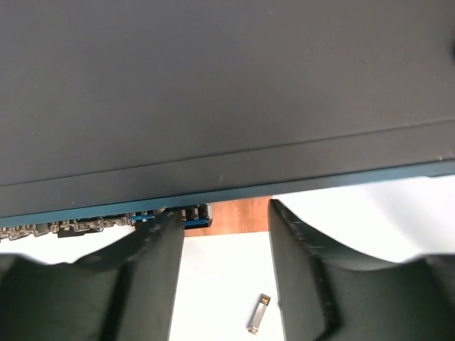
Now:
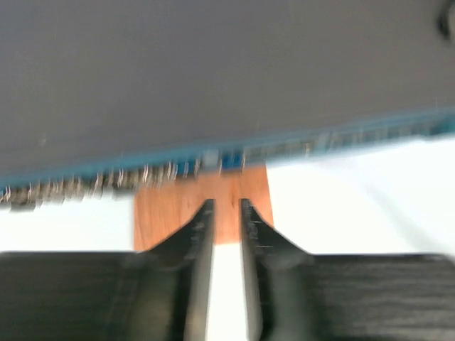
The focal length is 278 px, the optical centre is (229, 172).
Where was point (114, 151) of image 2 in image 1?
[64, 201]
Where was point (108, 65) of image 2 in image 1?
[55, 93]
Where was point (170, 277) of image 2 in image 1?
on the gripper
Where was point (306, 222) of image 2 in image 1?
[308, 212]
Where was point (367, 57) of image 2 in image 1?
[361, 87]
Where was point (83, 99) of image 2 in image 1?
[30, 136]
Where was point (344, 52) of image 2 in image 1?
[332, 80]
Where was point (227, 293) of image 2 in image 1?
[225, 282]
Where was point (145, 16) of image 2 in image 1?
[95, 29]
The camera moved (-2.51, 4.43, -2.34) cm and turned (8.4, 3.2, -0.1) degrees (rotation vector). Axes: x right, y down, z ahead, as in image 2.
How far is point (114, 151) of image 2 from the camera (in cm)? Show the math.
Same point in image 1: (64, 201)
Lens distortion: small
Corrected for the turn = (64, 201) rotated by (-8.4, -3.2, 0.1) degrees = (37, 245)
Disparity in y = 245 - 151 = 94 px
Pixels from centre = 245 - 172 = 73 px
Depth = (focal length * move down - pixels from centre * move ahead) / disparity = (278 * 4.43 - 73 * (-2.34)) / 94 = (1231.54 - (-170.82)) / 94 = 1402.36 / 94 = 14.9 cm
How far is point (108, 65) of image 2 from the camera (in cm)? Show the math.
Same point in image 1: (55, 93)
Lens distortion: small
Corrected for the turn = (55, 93) rotated by (-8.4, -3.2, 0.1) degrees = (39, 133)
Disparity in x = 39 - 108 = -69 px
Pixels from centre = 39 - 229 = -190 px
Depth = (focal length * move right - pixels from centre * move ahead) / disparity = (278 * (-2.51) - (-190) * (-2.34)) / (-69) = (-697.78 - 444.6) / (-69) = -1142.38 / (-69) = 16.6 cm
